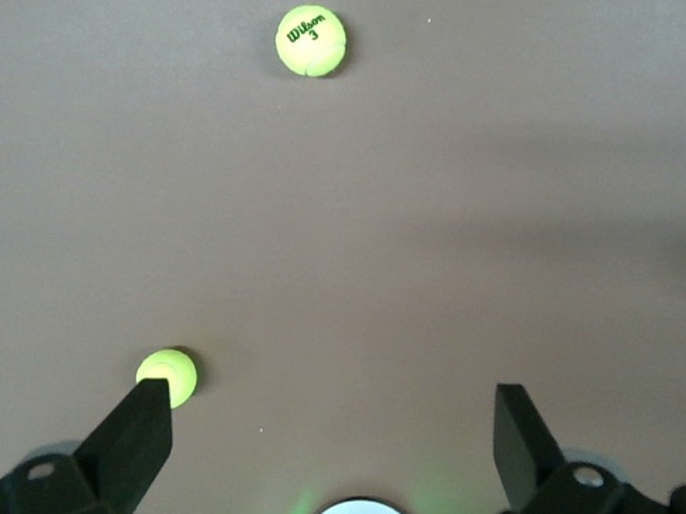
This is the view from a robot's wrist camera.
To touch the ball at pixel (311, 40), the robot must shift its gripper 4.4 cm left, 18.8 cm up and 37.7 cm forward.
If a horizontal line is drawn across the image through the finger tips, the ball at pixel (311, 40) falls above it.
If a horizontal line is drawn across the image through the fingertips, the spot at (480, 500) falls below it.
